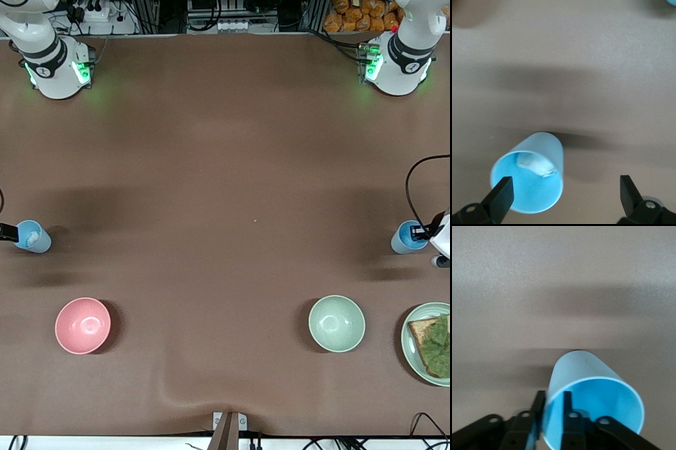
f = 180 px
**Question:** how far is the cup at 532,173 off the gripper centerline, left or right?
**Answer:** Left: 54 millimetres

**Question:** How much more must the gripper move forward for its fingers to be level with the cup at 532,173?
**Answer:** 85 millimetres

